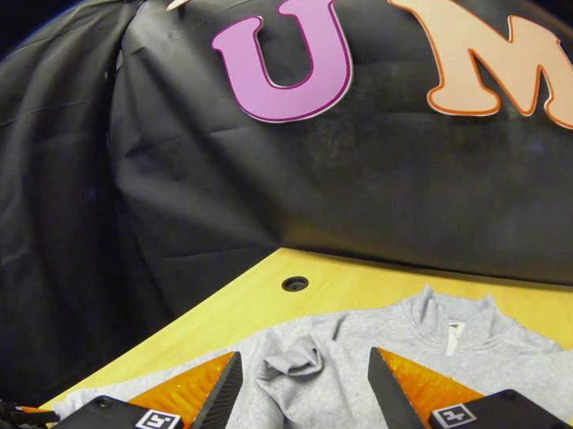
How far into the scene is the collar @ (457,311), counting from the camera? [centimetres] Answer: around 29 centimetres
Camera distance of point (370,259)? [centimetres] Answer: around 48 centimetres
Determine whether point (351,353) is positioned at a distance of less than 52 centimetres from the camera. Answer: yes
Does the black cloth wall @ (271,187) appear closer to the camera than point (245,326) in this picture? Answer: no
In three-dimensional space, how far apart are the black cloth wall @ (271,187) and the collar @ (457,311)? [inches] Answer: around 17 inches
